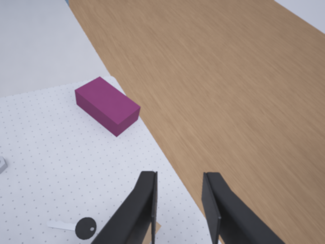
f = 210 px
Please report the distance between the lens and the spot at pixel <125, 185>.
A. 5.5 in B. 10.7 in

B

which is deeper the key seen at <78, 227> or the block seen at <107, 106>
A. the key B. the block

B

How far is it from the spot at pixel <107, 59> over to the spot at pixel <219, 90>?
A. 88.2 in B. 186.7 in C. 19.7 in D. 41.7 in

D

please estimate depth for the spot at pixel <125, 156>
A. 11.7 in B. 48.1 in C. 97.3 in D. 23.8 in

A

